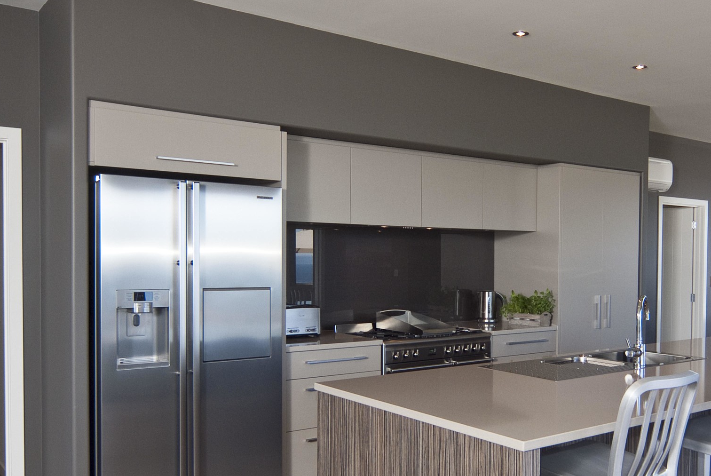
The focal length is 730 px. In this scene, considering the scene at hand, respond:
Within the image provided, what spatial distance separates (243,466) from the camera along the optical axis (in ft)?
12.0

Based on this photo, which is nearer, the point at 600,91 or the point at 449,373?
the point at 449,373

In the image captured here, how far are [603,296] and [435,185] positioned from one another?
1632 millimetres

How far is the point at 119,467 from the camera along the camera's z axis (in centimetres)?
336

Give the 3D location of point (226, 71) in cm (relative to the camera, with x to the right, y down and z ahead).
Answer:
(-60, -80, 365)

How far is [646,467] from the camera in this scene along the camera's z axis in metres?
2.04

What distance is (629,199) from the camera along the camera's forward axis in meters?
5.39

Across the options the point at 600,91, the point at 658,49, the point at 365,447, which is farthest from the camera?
the point at 600,91

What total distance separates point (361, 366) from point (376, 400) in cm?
163

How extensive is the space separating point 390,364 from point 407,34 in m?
1.83

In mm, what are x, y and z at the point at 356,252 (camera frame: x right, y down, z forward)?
(15, 99, 4772)

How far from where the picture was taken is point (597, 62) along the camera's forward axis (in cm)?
434

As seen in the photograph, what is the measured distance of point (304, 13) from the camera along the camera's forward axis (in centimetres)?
371

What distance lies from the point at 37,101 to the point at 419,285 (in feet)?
8.29

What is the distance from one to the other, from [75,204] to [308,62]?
1356 millimetres

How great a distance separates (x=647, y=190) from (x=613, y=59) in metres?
1.96

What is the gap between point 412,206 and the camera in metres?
4.52

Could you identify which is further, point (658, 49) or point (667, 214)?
point (667, 214)

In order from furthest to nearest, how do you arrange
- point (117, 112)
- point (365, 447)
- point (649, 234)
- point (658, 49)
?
1. point (649, 234)
2. point (658, 49)
3. point (117, 112)
4. point (365, 447)

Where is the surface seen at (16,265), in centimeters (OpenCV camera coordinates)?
(-165, 14, 385)

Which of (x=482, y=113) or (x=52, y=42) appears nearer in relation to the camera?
(x=52, y=42)

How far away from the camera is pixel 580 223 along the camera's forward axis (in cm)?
505

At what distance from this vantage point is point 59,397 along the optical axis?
3550mm
